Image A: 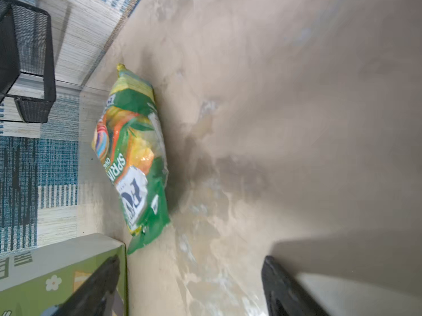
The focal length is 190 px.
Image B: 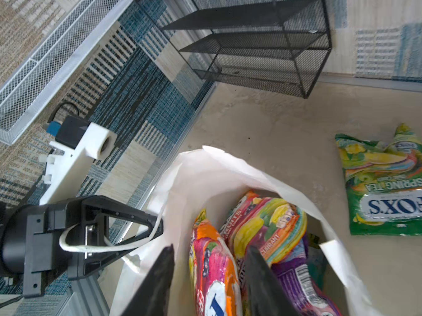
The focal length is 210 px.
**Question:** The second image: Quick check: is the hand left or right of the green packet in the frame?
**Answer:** left

